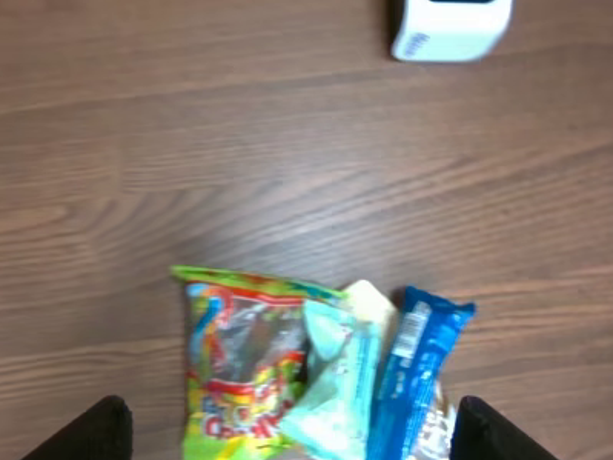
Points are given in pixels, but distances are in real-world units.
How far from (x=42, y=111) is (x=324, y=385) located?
1.100ft

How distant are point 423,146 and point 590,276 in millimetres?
203

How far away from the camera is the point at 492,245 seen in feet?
1.553

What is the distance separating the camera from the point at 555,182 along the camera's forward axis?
1.604 feet

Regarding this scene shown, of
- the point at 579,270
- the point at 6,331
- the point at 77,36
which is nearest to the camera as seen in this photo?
the point at 6,331

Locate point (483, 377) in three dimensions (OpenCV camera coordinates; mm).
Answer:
(162, 136, 459)

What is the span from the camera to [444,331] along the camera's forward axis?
1.286ft

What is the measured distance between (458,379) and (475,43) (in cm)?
30.1

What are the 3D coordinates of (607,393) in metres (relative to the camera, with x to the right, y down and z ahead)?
(0.284, 0.154, 0.474)

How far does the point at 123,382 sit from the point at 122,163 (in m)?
0.189

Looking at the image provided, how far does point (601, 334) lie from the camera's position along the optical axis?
47.9 centimetres

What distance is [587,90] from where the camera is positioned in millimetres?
504

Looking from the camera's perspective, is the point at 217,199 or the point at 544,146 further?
the point at 544,146

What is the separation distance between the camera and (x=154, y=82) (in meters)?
0.447

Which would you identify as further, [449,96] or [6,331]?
[449,96]

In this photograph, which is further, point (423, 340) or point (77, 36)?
point (77, 36)

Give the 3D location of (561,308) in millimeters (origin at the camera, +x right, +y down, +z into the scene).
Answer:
(240, 74, 476)

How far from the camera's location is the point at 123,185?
433 millimetres

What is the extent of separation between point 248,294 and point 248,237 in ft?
0.217

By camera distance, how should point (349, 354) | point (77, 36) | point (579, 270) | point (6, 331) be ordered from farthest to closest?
point (579, 270) > point (77, 36) > point (6, 331) > point (349, 354)

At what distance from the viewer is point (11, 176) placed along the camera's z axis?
421 mm

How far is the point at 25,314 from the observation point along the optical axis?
1.347 ft

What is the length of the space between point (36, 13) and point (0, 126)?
4.24 inches
